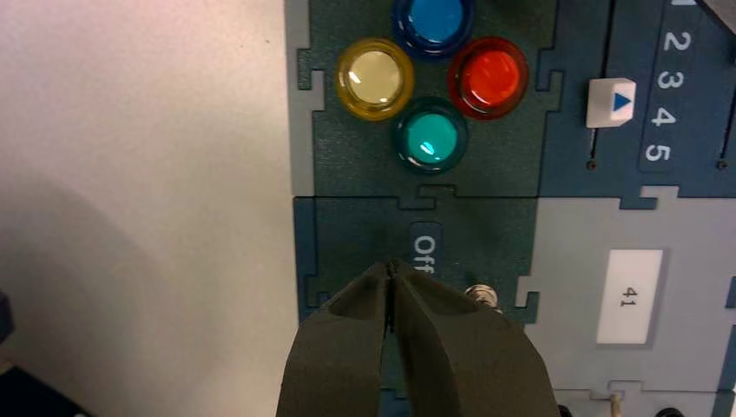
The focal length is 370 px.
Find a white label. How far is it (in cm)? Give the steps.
Location: (632, 274)
Edges: (603, 292), (654, 300)
Size in the image = sqrt((654 - 603)**2 + (300 - 292)**2) = 52 px
Actual size ~ 2.5 cm
Depth = focal length * actual size / size in the image = 370 * 2.5 / 52 = 17.8 cm
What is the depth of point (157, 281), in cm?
26.8
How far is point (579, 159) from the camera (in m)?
0.161
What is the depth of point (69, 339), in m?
0.279
